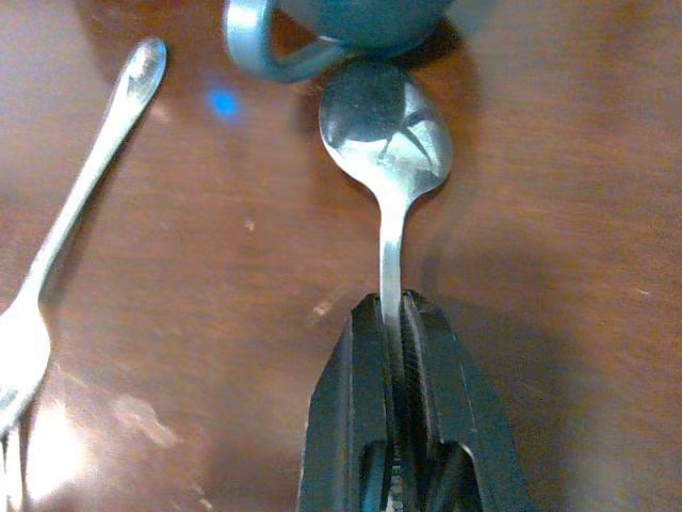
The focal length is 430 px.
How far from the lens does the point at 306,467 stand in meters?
0.06

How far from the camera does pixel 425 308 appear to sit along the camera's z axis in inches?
3.73

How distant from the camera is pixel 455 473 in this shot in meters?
0.07

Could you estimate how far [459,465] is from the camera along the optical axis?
0.214 feet

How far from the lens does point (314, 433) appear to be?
6.9cm

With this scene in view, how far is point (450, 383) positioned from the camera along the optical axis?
7.6 cm

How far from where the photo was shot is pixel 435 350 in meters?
0.08

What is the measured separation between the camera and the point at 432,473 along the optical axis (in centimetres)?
6.9

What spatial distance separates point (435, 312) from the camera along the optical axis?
9.4cm
